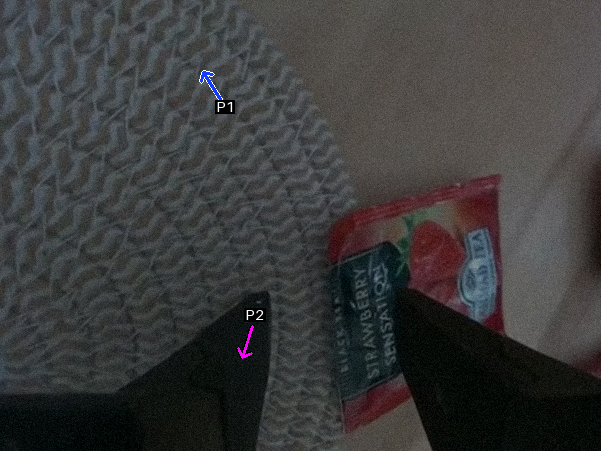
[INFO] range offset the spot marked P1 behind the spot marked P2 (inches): 1.1
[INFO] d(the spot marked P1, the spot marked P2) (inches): 2.7
